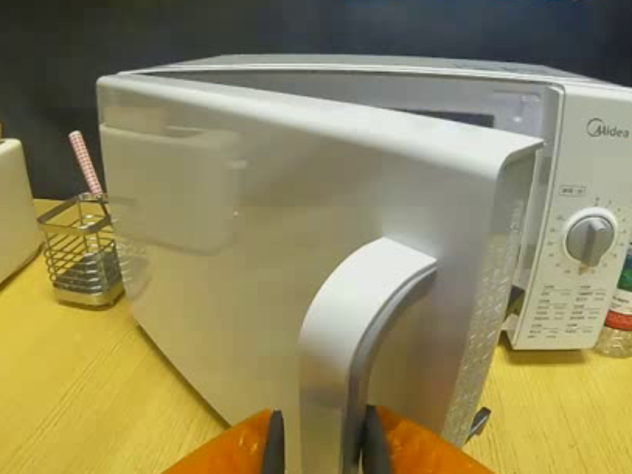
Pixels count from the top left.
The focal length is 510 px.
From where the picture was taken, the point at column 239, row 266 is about 21 cm away.
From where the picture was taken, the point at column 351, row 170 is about 15 cm away.
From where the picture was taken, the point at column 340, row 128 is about 15 cm away.
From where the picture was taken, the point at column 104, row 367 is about 38 cm away.
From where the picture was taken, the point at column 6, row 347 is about 40 cm away.
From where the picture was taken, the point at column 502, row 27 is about 57 cm away.
